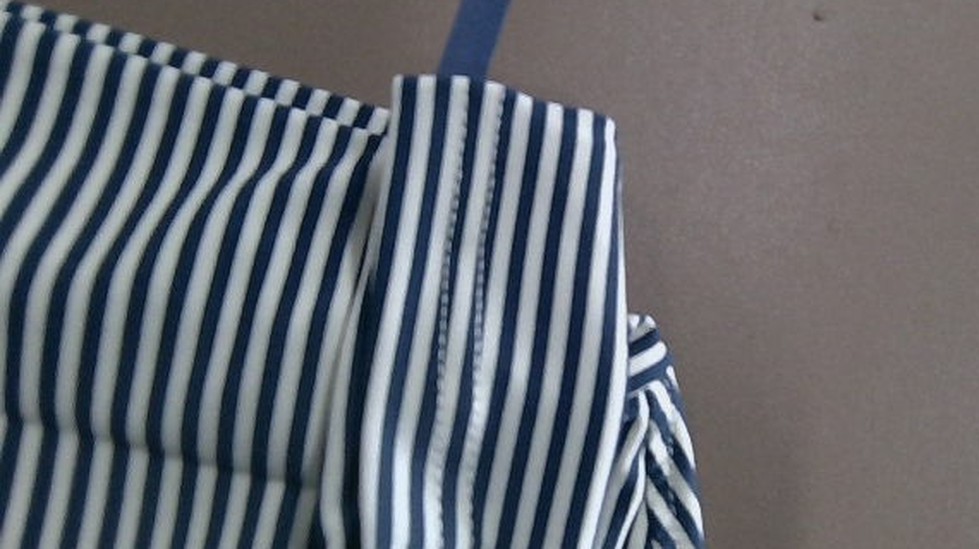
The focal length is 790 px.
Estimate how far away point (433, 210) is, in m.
0.145
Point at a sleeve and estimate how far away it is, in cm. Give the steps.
Location: (512, 522)
Endpoints: (334, 410), (681, 410)
Size in the image = 681 − 334 = 347 px
Actual size ≈ 6.8 cm
Distance = focal length × actual size ÷ size in the image = 790 × 6.8 ÷ 347 = 15.5 cm
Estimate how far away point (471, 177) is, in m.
0.147
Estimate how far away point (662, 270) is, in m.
0.172
